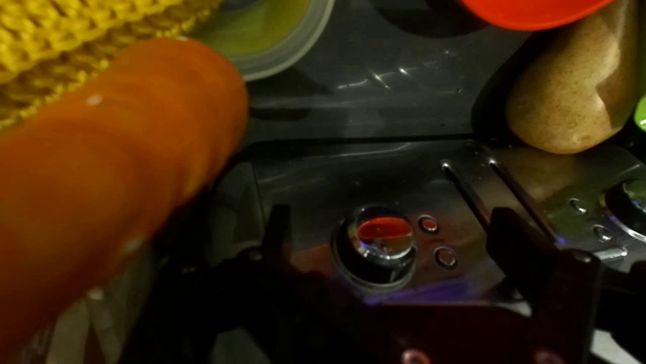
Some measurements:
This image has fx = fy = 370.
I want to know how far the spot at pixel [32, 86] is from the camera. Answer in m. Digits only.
0.106
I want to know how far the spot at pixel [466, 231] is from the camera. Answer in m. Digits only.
0.183
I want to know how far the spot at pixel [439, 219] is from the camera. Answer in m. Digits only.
0.186
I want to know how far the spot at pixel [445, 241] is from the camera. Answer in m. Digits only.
0.176
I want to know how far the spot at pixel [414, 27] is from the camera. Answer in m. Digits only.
0.208
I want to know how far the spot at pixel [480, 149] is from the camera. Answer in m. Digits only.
0.234
